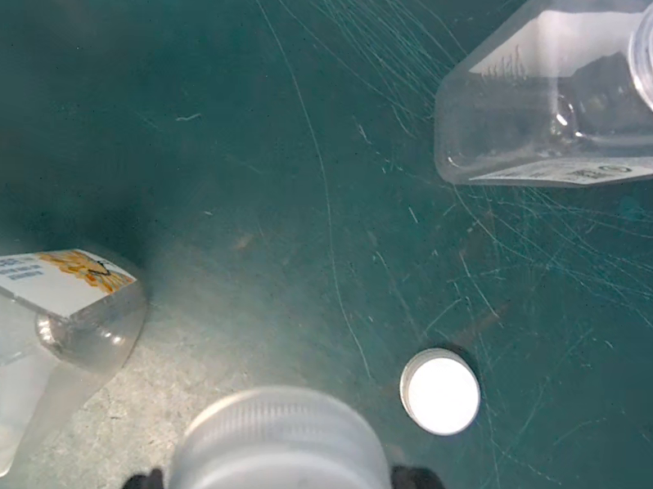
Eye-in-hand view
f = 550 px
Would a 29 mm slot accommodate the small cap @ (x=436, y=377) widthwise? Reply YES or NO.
NO
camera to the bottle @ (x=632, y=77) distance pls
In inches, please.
From where the picture was taken, the bottle @ (x=632, y=77) is about 6.8 in away.
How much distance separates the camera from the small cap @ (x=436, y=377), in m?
From the viewpoint of this photo, the small cap @ (x=436, y=377) is 0.297 m away.
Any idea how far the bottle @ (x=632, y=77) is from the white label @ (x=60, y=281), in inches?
The actual distance between the bottle @ (x=632, y=77) and the white label @ (x=60, y=281) is close to 8.6 in.
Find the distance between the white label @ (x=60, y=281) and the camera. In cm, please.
The white label @ (x=60, y=281) sits 22.6 cm from the camera.
